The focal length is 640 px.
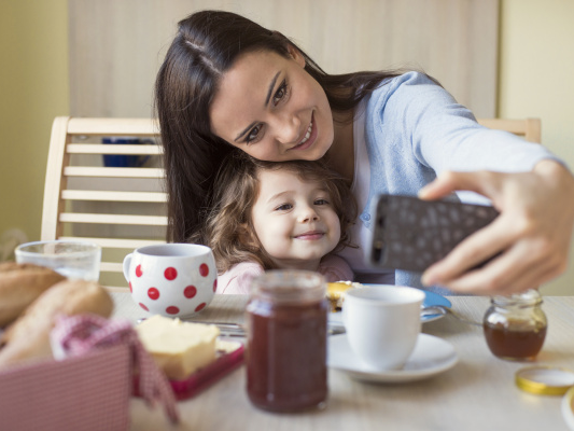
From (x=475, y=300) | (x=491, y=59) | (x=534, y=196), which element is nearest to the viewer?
(x=534, y=196)

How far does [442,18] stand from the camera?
2.37m

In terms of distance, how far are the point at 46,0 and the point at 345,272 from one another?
170 centimetres

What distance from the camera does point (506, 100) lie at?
7.86ft

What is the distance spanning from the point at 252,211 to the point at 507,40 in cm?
144

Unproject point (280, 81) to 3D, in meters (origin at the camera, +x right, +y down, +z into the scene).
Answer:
(-0.01, -0.26, 1.26)

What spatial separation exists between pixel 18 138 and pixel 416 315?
7.23 ft

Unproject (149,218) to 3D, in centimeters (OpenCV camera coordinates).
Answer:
(-41, 1, 189)

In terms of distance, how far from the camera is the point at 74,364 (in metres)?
0.48

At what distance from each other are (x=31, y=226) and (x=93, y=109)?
54 centimetres

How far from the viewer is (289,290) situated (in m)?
0.58

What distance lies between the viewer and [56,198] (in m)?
1.80

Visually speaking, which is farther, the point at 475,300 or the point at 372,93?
the point at 372,93

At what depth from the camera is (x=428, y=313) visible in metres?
0.89

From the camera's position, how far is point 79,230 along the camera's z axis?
248 cm

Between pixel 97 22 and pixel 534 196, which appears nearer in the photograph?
pixel 534 196

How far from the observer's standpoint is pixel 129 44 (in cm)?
241

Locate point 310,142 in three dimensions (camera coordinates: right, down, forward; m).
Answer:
(0.05, -0.15, 1.33)

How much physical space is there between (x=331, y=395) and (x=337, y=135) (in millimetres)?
981

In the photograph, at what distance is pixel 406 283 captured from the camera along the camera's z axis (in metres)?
1.36

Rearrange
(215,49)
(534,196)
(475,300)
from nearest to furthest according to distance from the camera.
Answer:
(534,196) → (475,300) → (215,49)

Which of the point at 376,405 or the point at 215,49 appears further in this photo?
the point at 215,49

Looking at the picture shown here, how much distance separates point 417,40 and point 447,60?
0.14m
